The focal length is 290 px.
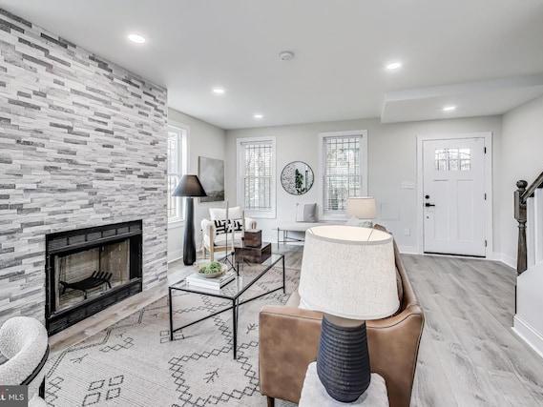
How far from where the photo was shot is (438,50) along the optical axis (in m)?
2.82

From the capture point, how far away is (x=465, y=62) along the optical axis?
10.1ft

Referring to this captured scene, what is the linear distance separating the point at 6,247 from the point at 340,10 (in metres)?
3.06

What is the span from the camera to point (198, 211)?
5448 mm

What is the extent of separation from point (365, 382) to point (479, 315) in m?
2.39

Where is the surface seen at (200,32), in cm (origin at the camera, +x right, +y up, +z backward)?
(-61, 148, -247)

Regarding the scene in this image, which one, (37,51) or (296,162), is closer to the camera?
(37,51)

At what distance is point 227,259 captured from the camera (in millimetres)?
3367

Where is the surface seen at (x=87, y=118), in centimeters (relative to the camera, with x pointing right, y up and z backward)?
(-176, 81, -272)

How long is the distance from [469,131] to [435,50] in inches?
109

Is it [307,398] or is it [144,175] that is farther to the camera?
[144,175]

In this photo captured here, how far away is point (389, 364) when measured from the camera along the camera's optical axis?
4.30ft

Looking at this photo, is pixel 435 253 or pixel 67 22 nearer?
pixel 67 22

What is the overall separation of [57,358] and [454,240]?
561 centimetres

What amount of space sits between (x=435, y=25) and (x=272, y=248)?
4.35 meters

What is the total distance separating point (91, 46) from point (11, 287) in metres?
2.20

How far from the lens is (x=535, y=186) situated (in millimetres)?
2456

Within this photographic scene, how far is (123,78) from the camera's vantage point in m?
3.14

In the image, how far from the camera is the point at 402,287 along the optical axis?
171 cm

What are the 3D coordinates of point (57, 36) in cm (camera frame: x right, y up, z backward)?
(-186, 145, -247)

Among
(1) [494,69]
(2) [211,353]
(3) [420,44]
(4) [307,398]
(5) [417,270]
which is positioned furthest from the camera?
(5) [417,270]

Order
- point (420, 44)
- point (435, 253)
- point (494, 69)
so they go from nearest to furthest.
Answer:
point (420, 44) → point (494, 69) → point (435, 253)

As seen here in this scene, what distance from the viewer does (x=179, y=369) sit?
6.39 feet
